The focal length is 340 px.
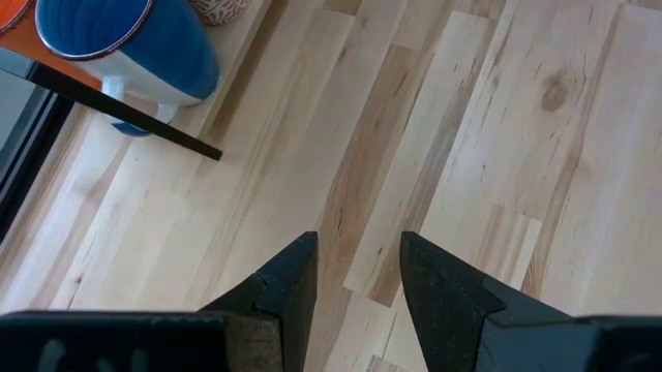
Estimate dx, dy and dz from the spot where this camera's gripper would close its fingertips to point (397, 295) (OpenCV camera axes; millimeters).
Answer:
(43, 69, 170)

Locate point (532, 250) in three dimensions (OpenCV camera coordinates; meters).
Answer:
(0.159, 0.049, 0.267)

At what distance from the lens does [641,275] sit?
25.0cm

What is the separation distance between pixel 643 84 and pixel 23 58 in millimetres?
425

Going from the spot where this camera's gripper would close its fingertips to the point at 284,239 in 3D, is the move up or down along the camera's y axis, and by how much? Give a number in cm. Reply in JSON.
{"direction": "down", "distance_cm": 2.7}

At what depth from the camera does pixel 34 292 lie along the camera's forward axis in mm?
345

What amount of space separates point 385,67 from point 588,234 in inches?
8.78

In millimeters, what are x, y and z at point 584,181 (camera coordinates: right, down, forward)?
(204, -6, 270)

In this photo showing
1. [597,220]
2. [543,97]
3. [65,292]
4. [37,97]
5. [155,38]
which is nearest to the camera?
[155,38]

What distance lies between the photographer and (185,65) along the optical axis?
0.24 m

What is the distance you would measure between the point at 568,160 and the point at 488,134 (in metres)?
0.07

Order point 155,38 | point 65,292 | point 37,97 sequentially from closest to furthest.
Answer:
point 155,38 → point 65,292 → point 37,97

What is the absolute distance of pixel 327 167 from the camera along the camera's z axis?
0.31 metres

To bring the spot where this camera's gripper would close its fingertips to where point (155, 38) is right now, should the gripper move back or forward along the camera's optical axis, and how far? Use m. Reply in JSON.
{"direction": "forward", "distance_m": 0.101}

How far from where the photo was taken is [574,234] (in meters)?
0.26

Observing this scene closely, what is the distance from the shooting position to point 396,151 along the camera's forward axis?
303 mm

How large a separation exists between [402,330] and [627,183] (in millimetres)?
214

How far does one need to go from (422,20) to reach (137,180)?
1.089 feet

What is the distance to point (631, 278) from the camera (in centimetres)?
25.1

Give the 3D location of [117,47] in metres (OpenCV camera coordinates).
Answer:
(-0.127, -0.083, 0.194)

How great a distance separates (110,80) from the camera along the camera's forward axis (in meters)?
0.22

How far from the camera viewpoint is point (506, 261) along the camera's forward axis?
0.27m

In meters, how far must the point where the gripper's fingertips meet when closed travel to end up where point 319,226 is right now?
0.20

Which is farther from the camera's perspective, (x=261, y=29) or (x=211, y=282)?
(x=261, y=29)

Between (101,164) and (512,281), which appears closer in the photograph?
(512,281)

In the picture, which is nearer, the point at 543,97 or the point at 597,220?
the point at 597,220
